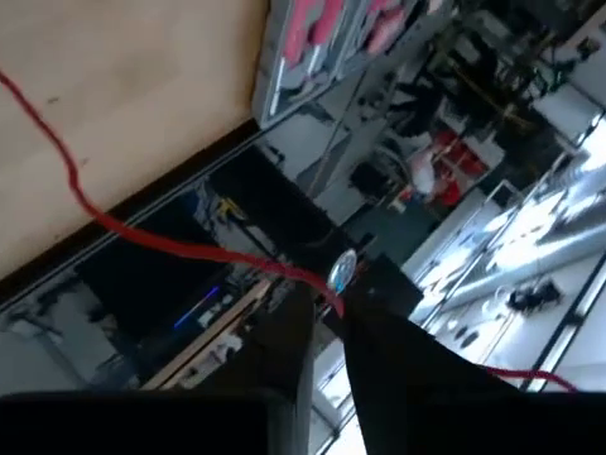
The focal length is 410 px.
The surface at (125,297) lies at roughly 1.91 meters from the camera.
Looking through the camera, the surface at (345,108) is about 3.42 meters away.
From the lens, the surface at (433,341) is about 0.07 meters away.
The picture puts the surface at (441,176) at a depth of 4.07 meters.
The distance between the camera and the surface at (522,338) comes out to 4.19 meters.
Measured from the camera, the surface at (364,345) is 0.09 meters away.
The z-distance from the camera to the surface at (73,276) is 2.12 meters.
